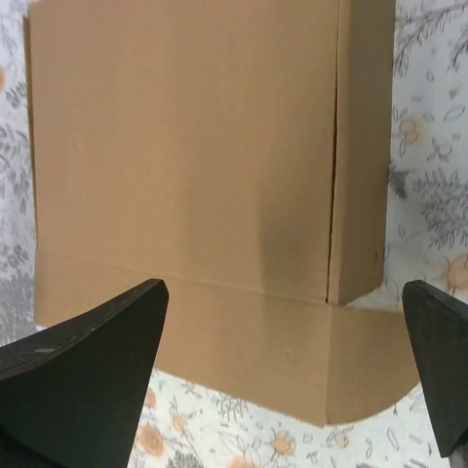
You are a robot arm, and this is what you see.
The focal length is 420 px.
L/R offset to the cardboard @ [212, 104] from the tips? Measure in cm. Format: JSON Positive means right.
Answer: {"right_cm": -3.8}
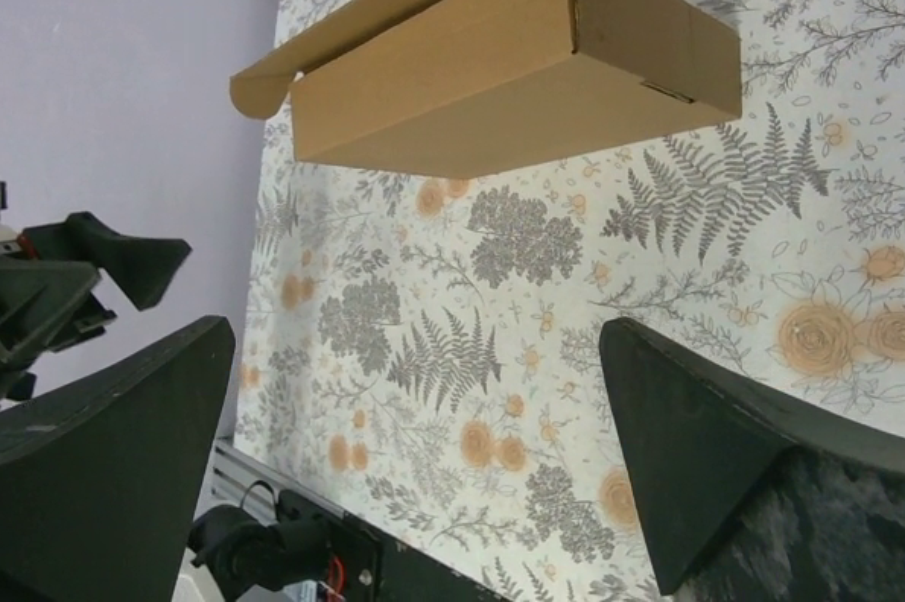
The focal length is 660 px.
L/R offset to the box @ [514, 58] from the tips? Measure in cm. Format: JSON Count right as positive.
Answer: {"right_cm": 5.0}
